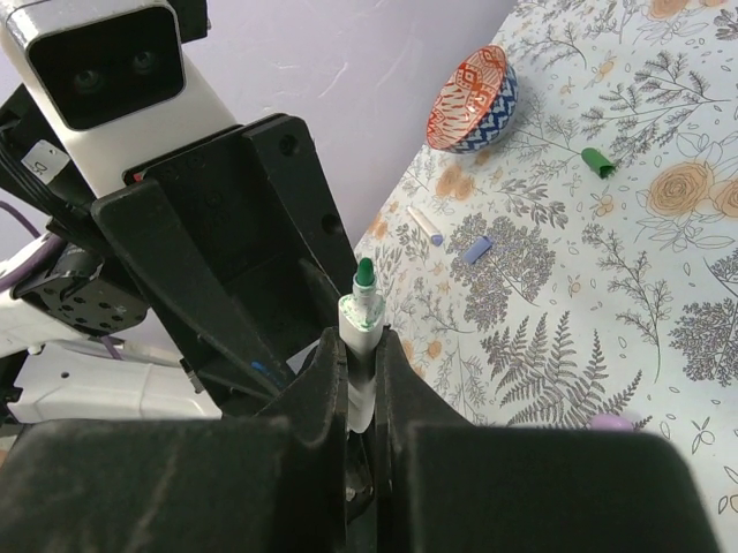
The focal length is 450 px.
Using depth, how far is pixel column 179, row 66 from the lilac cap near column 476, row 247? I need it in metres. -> Around 0.341 metres, point to point.
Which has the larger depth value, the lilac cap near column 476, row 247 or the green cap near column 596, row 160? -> Farther: the lilac cap
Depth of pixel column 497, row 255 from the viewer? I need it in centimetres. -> The depth is 42.8 centimetres.
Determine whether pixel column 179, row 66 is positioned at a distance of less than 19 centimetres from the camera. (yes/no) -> Yes
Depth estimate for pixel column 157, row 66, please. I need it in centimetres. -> 14.5 centimetres or so.
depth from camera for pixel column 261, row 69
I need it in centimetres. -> Around 58.4 centimetres.
